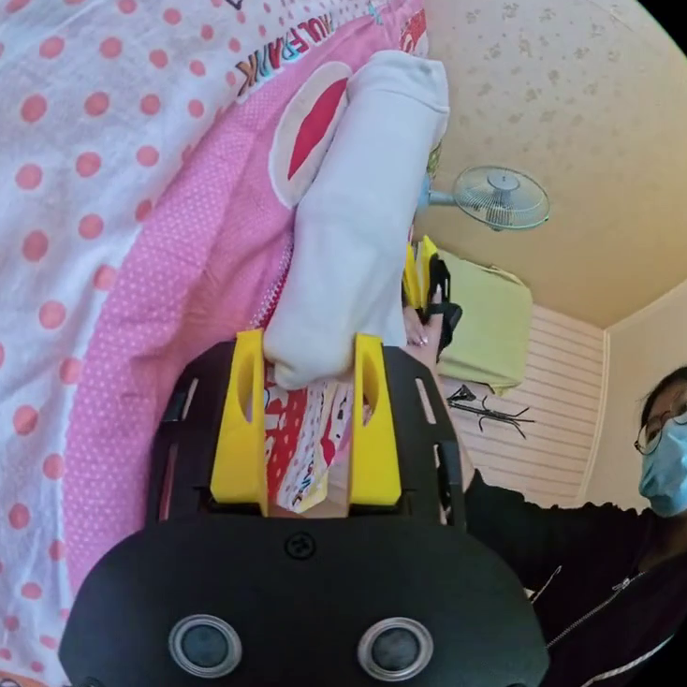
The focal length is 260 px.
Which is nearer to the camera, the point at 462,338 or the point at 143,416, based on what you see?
the point at 143,416

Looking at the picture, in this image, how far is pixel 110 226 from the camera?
53mm

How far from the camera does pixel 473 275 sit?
1939mm

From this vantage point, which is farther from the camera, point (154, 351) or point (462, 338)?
point (462, 338)

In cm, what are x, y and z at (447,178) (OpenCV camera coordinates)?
(62.6, -94.0, 129.3)

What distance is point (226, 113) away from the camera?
0.270ft

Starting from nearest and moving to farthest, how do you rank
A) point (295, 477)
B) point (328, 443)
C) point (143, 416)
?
point (143, 416), point (295, 477), point (328, 443)

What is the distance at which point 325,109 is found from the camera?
0.152 metres

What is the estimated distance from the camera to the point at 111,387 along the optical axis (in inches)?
2.25

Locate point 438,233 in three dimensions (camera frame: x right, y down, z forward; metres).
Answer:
(0.728, -0.815, 1.824)

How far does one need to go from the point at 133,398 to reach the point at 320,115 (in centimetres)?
20.9

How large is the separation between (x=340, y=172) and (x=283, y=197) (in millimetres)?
38

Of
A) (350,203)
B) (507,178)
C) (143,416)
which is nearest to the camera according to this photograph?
(143,416)

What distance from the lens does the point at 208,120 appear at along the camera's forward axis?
2.85 inches

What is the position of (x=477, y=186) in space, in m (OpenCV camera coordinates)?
(0.602, -0.670, 0.954)

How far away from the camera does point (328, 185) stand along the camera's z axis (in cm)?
13.5

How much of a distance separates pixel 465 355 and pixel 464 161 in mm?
1263

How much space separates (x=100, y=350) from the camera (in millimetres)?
54

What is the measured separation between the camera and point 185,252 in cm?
7.5

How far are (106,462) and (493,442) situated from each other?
238.3 centimetres

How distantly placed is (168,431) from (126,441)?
0.014 metres

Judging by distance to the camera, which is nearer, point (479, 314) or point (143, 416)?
point (143, 416)

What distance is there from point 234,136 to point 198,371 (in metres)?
0.105
